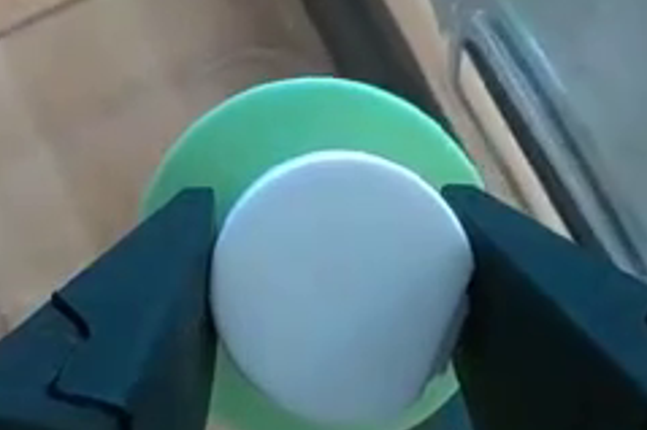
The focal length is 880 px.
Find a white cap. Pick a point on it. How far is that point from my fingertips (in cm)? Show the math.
Where the fingertips would meet: pixel (349, 235), depth ~ 10.9 cm
White cap: pixel (342, 252), depth ~ 8.9 cm
Forward = object depth - fingertip depth = 8.9 - 10.9 = -2.0 cm
Right of the fingertips ~ -0.3 cm
Down from the fingertips ~ -0.2 cm
Total distance = sqrt(forward**2 + right**2 + down**2) = sqrt((-2.0)**2 + (-0.3)**2 + (-0.2)**2) = 2.0 cm
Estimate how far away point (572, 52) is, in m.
1.23
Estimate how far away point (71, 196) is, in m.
0.27
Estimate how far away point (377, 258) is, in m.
0.09
